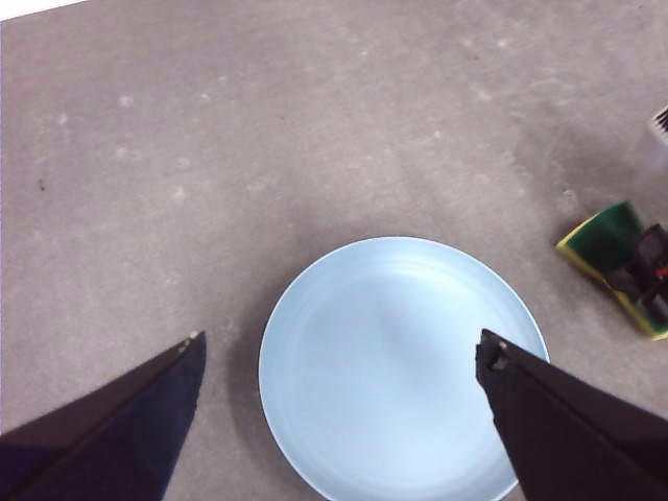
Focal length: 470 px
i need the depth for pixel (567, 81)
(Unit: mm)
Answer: 514
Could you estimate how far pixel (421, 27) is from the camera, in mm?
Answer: 569
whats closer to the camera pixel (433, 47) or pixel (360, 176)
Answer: pixel (360, 176)
